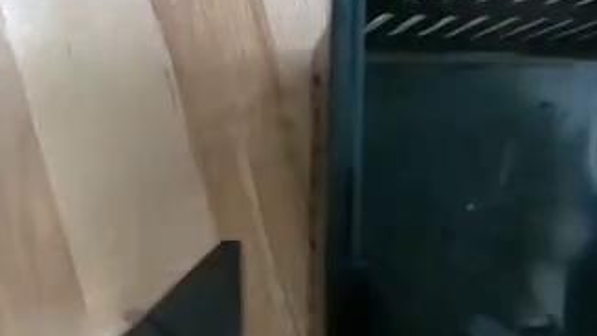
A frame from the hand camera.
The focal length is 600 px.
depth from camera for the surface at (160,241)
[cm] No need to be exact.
13
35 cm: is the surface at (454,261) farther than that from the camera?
no
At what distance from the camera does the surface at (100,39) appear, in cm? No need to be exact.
12
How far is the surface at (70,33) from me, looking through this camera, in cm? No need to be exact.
12
